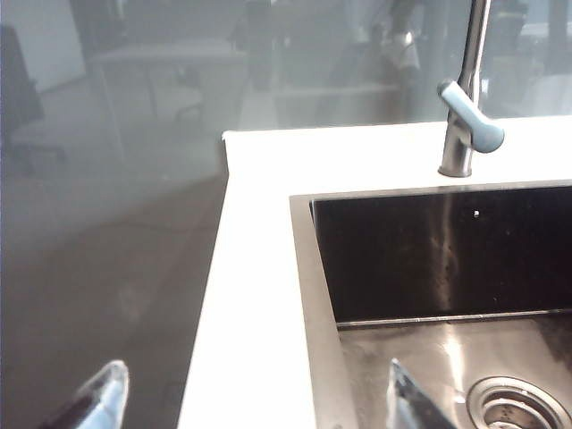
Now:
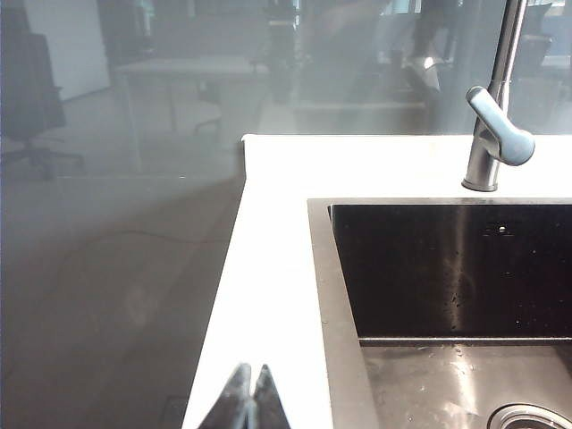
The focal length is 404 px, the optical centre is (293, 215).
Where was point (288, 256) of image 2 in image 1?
[272, 256]
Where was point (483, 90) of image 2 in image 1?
[452, 83]
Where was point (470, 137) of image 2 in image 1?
[444, 123]
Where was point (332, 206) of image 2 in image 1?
[313, 202]
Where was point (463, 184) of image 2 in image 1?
[439, 171]
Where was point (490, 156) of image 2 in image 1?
[463, 144]
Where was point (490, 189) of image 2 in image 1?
[464, 174]
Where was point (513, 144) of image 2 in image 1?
[483, 134]
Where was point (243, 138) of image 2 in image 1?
[223, 136]
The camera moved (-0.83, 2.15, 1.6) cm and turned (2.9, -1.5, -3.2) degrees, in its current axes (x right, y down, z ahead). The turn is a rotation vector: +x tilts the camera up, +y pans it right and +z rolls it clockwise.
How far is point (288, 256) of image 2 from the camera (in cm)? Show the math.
Match in image 1: (272, 256)
Lens distortion: small
Without the rotation = (272, 256) rotated by (-2.9, 1.5, 3.2) degrees = (280, 276)
Shift in y = 276 - 256 = 20 px
Pixels from centre = 276 - 215 = 61 px
Depth = (focal length * move down - pixels from centre * move ahead) / shift = (404 * 2.15 - 61 * 1.6) / 20 = (868.6 - 97.6) / 20 = 771 / 20 = 38.5 cm
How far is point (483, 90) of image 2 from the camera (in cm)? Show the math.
Match in image 1: (452, 83)
Lens distortion: small
Without the rotation = (452, 83) rotated by (-2.9, 1.5, 3.2) degrees = (468, 113)
Shift in y = 113 - 90 = 23 px
Pixels from centre = 113 - 215 = -102 px
Depth = (focal length * move down - pixels from centre * move ahead) / shift = (404 * 2.15 - (-102) * 1.6) / 23 = (868.6 - (-163.2)) / 23 = 1031.8 / 23 = 44.9 cm
